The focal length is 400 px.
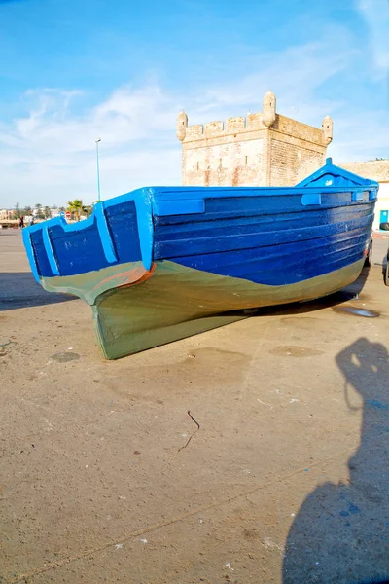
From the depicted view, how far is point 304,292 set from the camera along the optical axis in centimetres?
544

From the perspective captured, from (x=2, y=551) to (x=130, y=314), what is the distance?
2.65m

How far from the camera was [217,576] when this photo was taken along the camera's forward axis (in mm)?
1619

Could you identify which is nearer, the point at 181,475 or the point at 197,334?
the point at 181,475

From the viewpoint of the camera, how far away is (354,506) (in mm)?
2002

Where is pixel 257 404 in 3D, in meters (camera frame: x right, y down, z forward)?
(0.49, 0.88, 3.18)

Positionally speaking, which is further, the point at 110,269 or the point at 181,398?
the point at 110,269

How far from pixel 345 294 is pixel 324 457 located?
6.06 metres

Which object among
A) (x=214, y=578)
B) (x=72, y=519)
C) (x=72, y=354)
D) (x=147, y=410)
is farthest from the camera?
(x=72, y=354)

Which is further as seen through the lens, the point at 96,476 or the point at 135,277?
the point at 135,277

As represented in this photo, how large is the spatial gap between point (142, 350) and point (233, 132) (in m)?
31.6

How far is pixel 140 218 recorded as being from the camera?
340 cm

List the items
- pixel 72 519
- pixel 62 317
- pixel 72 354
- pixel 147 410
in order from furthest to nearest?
pixel 62 317, pixel 72 354, pixel 147 410, pixel 72 519

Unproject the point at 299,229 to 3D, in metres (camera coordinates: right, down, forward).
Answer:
(1.21, -0.73, 4.68)

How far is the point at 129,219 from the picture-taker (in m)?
3.53

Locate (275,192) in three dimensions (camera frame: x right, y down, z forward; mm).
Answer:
(845, -1037, 4207)

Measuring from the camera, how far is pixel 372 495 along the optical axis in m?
2.08

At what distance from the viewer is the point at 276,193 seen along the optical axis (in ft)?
13.8

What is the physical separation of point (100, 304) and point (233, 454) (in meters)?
2.16

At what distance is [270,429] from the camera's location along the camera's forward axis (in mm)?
2785

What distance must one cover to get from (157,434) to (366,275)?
365 inches

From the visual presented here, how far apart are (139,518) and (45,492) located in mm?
563

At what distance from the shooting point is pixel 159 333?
462 centimetres
